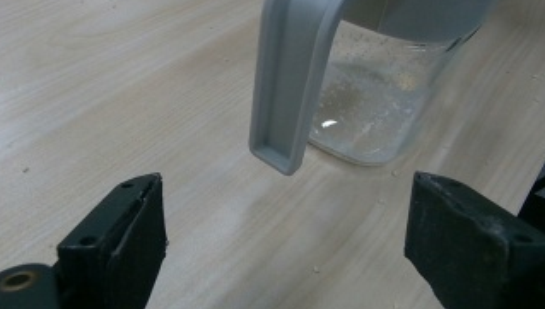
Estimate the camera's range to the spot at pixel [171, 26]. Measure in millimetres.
Approximately 248 millimetres
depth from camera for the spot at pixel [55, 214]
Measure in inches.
Approximately 6.0 inches
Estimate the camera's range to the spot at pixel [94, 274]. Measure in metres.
Approximately 0.063 metres
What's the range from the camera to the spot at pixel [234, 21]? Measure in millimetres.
Approximately 257 millimetres
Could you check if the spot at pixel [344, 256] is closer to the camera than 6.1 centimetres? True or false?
False
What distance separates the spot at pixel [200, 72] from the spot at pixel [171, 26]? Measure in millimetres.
Approximately 54 millimetres
